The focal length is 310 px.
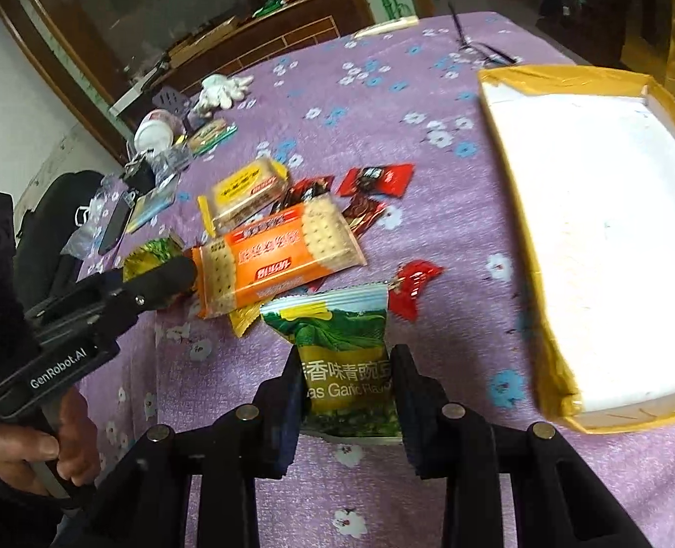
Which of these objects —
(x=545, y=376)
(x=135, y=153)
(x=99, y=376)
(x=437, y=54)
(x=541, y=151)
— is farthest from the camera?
(x=135, y=153)

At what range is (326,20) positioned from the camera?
868 mm

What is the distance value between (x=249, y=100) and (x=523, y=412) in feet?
1.962

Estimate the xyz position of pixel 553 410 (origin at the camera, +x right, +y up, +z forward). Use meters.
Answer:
(0.108, -0.069, 0.113)

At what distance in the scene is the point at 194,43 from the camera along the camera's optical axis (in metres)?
0.953

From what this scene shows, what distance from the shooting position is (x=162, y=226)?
0.371 m

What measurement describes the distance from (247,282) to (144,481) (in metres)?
0.161

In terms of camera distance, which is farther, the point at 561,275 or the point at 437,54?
the point at 437,54

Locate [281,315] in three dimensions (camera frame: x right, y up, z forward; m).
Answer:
(-0.020, -0.015, 0.109)

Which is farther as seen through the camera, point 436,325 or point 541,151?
point 541,151

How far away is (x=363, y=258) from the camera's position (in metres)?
0.207

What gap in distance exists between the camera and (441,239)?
0.688 feet

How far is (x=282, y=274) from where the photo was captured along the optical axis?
20.0 cm

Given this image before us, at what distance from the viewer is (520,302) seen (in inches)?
6.52

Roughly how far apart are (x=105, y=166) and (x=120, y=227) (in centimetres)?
144.0

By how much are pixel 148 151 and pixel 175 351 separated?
36.4 centimetres

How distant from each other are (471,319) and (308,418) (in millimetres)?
120

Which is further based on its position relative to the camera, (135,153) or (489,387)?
(135,153)

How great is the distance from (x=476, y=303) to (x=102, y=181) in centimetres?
147.9

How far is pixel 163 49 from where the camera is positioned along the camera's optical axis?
998 millimetres

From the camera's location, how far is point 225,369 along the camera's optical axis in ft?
0.721

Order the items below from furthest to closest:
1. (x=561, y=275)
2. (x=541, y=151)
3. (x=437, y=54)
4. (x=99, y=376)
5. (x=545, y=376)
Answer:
(x=437, y=54)
(x=99, y=376)
(x=541, y=151)
(x=561, y=275)
(x=545, y=376)

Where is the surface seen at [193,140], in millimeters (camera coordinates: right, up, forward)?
(-250, 229, 448)
